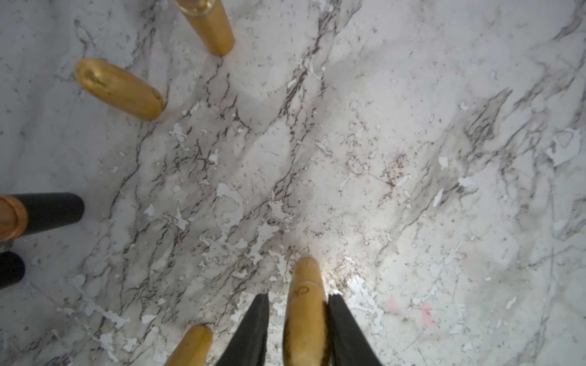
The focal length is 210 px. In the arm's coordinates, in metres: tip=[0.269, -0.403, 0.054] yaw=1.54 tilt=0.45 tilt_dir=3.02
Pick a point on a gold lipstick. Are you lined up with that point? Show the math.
Gold lipstick: at (305, 303)
Spot straight below the gripper: (296, 302)
Offset right in the image ≈ 0.004 m
Offset up in the image ≈ 0.005 m
Image right, in the arm's axes = (cos(yaw), sin(yaw)) = (cos(1.54), sin(1.54)) = (0.031, 1.000)
Image up, in the arm's axes = (-sin(yaw), cos(yaw)) = (-1.000, 0.031)
Move = offset right * image right + offset up * image up = 0.004 * (0.031, 1.000) + 0.005 * (-1.000, 0.031) = (-0.005, 0.004) m
New position = tip + move = (0.269, -0.403) + (-0.005, 0.004) = (0.264, -0.399) m
Length of the move = sqrt((-0.005)^2 + 0.004^2) = 0.006 m
Lined up (within 0.02 m)? 0.006 < 0.02, so yes
